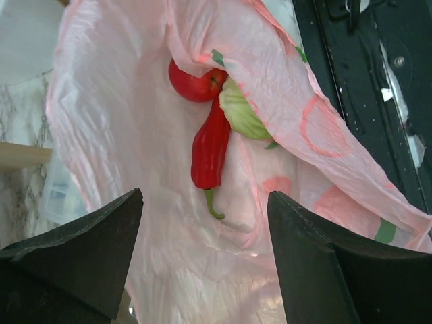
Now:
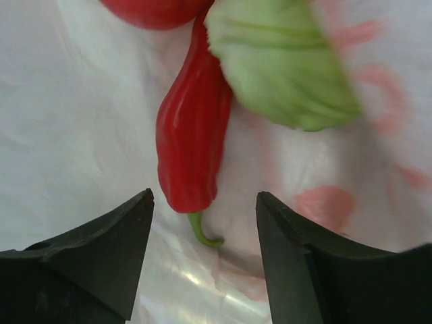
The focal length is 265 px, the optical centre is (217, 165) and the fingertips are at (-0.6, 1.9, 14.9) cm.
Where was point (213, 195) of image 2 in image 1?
[219, 182]
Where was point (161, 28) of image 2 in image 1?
[198, 101]
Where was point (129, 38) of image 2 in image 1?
[181, 107]
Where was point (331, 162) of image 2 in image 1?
[279, 164]
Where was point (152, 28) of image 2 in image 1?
[195, 101]
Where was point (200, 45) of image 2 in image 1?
[215, 107]
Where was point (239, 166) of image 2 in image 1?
[233, 168]
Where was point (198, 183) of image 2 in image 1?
[212, 172]
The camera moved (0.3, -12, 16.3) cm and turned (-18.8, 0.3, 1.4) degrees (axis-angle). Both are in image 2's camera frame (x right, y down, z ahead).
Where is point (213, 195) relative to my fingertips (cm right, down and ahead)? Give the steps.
Same point in image 1: (219, 182)
Lens distortion: small
Corrected for the turn = (219, 182) rotated by (18.8, -0.3, -1.4) degrees = (217, 93)
Parallax in y = 93 - 195 = -102 px
Pixels from centre = 93 - 165 = -72 px
Depth = (focal length * move down - pixels from centre * move ahead) / parallax = (265 * (-12) - (-72) * 16.3) / (-102) = (-3180 - (-1173.6)) / (-102) = -2006.4 / (-102) = 19.7 cm
Right of the camera = (x - centre x) * depth / focal length = (213 - 217) * 19.7 / 265 = -0.3 cm
Down from the camera = (y - centre y) * depth / focal length = (195 - 165) * 19.7 / 265 = 2.2 cm
Offset = (right, down, depth) - fingertips = (-0.3, 2.2, 19.7) - (-0.6, 1.9, 14.9) = (0.3, 0.3, 4.8) cm
Would closing now pinch that exact spot? no
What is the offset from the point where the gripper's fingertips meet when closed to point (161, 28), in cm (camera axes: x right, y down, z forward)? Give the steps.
Same point in image 1: (198, 101)
Lens distortion: small
Corrected for the turn = (198, 101) rotated by (18.8, -0.3, -1.4) degrees = (191, -2)
Parallax in x = 191 - 161 = 30 px
Pixels from centre = 191 - 217 = -26 px
Depth = (focal length * move right - pixels from centre * move ahead) / parallax = (265 * 0.3 - (-26) * 16.3) / 30 = (79.5 - (-423.8)) / 30 = 503.3 / 30 = 16.8 cm
Right of the camera = (x - centre x) * depth / focal length = (161 - 217) * 16.8 / 265 = -3.6 cm
Down from the camera = (y - centre y) * depth / focal length = (28 - 165) * 16.8 / 265 = -8.7 cm
Offset = (right, down, depth) - fingertips = (-3.6, -8.7, 16.8) - (-0.6, 1.9, 14.9) = (-3.0, -10.6, 1.9) cm
Would closing now pinch that exact spot? no
